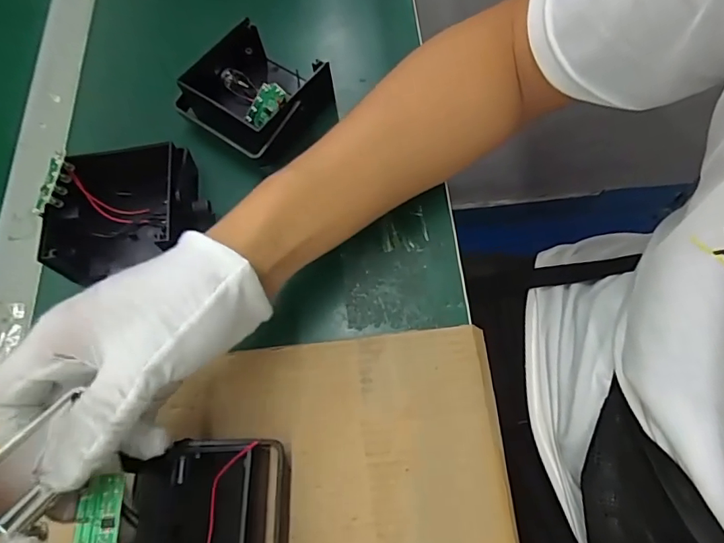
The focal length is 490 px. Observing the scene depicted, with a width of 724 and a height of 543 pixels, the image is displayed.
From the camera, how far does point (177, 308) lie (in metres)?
0.227

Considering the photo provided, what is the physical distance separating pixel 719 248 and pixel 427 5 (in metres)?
0.511

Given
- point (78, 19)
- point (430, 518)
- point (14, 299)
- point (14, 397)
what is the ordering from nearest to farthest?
1. point (14, 397)
2. point (430, 518)
3. point (14, 299)
4. point (78, 19)

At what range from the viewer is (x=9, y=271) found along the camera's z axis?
37.0cm

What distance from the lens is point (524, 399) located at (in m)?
0.464

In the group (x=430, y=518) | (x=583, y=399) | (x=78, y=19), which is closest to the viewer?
(x=430, y=518)

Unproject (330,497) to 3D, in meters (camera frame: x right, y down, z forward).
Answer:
(-0.018, 0.130, 0.287)

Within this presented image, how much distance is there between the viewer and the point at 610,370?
392 mm

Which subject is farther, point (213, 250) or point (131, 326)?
point (213, 250)

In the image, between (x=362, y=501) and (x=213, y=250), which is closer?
(x=213, y=250)

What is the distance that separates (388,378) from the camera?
31.3 cm

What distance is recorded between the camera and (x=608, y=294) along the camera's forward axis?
413 millimetres

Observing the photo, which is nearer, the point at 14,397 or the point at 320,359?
the point at 14,397

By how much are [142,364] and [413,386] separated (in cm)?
16.1

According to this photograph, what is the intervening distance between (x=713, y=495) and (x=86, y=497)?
1.095 ft

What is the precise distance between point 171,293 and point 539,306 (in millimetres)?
363

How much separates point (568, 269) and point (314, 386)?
0.292 metres

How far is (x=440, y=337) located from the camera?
0.320 metres

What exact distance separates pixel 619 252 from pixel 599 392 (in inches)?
5.94

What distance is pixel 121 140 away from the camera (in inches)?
16.76

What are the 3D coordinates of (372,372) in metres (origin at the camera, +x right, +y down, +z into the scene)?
(0.007, 0.064, 0.314)

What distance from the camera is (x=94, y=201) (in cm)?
36.5

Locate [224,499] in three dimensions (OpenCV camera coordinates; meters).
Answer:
(-0.084, 0.140, 0.310)
